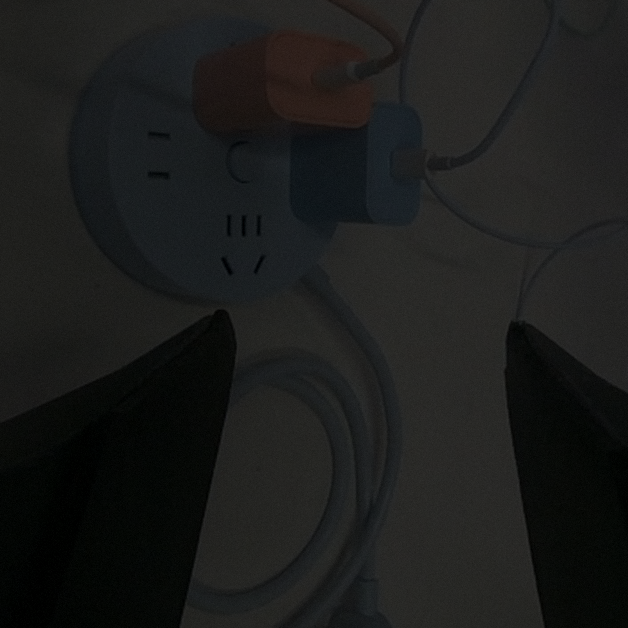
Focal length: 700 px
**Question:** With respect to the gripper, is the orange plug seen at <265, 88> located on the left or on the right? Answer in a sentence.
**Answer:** I'm going with left.

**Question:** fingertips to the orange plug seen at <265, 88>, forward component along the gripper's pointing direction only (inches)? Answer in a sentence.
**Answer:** I'd say 3.3 in.

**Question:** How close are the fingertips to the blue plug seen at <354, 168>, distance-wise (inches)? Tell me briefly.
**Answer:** Approximately 3.9 in.

